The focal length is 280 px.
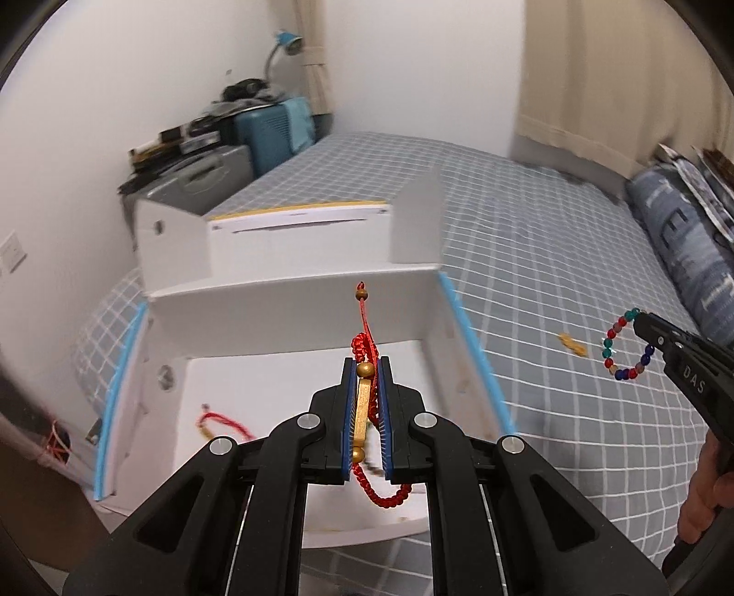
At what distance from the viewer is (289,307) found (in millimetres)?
293

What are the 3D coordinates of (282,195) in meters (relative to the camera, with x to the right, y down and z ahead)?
(-0.239, -0.306, 0.757)

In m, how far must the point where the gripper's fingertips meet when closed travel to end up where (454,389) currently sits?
0.170

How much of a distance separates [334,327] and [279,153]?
3.056 feet

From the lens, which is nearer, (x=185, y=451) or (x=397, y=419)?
(x=397, y=419)

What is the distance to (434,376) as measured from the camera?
32.6 cm

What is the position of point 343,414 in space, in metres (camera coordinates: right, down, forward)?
(-0.006, 0.034, 0.079)

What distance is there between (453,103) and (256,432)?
4.116 feet

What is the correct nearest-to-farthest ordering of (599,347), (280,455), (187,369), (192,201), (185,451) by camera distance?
(280,455) → (185,451) → (187,369) → (599,347) → (192,201)

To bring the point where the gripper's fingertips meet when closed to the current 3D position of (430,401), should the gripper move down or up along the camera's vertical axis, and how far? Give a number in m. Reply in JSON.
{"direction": "down", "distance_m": 0.081}

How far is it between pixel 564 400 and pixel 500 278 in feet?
0.857

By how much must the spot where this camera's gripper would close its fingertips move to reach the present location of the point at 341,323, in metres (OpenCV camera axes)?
(-0.026, -0.008, 0.193)

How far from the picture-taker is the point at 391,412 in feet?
0.263

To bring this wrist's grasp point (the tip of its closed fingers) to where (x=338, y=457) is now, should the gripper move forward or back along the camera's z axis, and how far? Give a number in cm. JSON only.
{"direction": "back", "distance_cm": 6.7}

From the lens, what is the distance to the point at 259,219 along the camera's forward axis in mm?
465

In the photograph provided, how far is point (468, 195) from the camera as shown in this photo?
2.569 feet

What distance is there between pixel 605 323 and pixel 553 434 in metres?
0.291

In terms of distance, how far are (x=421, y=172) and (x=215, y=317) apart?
0.832m

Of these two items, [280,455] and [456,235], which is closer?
[280,455]

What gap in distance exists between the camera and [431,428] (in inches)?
2.78

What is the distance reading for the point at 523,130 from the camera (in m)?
0.793

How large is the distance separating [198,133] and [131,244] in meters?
0.453

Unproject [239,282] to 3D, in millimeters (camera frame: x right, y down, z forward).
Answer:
(-126, -19, 263)

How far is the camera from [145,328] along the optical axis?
9.34 inches

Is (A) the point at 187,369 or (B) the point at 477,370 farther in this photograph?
(A) the point at 187,369

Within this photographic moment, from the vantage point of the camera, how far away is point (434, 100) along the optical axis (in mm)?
936

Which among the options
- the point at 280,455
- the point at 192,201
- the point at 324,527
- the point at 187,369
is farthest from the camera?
the point at 192,201
